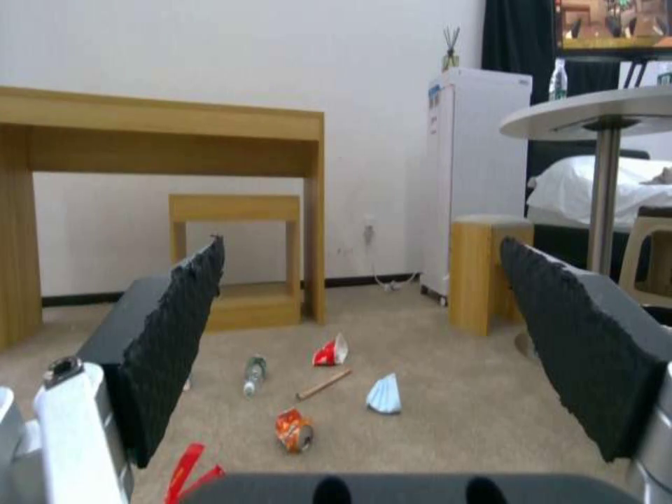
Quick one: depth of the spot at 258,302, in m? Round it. 1.58 m
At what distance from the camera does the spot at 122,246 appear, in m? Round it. 1.89 m
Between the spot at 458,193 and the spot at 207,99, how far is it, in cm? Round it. 150 cm
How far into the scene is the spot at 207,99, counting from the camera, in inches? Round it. 78 in
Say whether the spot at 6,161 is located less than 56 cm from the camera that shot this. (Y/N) N
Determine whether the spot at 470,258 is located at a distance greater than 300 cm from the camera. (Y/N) N
